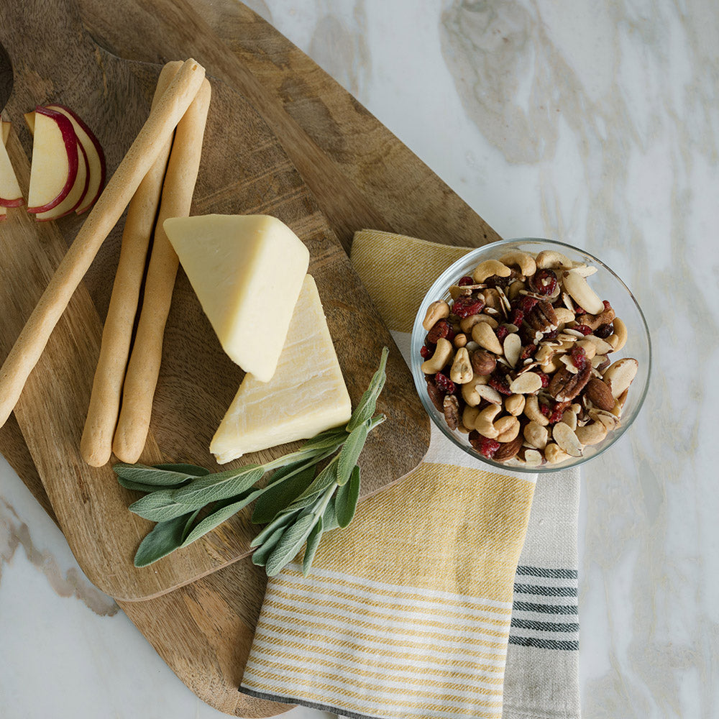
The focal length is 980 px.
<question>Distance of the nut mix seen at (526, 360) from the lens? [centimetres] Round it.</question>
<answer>Approximately 48 cm.</answer>
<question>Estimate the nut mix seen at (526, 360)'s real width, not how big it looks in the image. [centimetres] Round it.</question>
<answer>Approximately 11 cm.</answer>
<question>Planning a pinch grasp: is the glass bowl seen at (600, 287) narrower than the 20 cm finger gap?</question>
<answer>Yes.</answer>
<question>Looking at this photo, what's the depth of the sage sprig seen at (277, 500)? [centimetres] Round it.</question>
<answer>Approximately 51 cm.</answer>
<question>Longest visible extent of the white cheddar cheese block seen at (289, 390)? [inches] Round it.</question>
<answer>Approximately 4 in.</answer>
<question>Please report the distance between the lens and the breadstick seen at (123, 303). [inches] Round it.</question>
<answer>Approximately 20 in.</answer>
